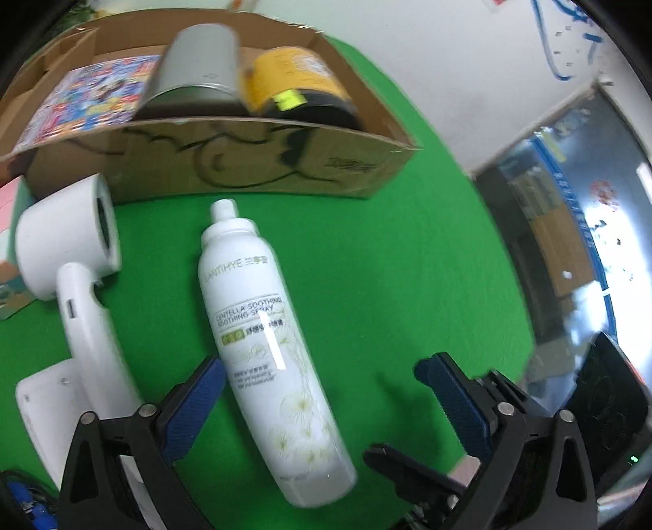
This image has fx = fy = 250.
[request] What depth does the camera see the surface at x=255, y=387 at, in centimeters? Digits only.
[reply] 11.3
[request] Length of the straight line joining the surface at x=261, y=476 and the surface at x=302, y=68, in centimeters? Digits only.
[reply] 31.1
[request] camera to the surface at x=261, y=476 distance pls
[centimeters] Digits only.
[reply] 12.7
[request] Which is closer to the camera if you compare the surface at x=333, y=333 and the surface at x=505, y=217?
[reply] surface at x=333, y=333
[request] Please determine how far apart the surface at x=333, y=333 and the surface at x=505, y=217 are. [centimeters] Digits only.
[reply] 264.3
[request] Camera distance of the surface at x=129, y=319, in centimeters? Digits only.
[reply] 12.1
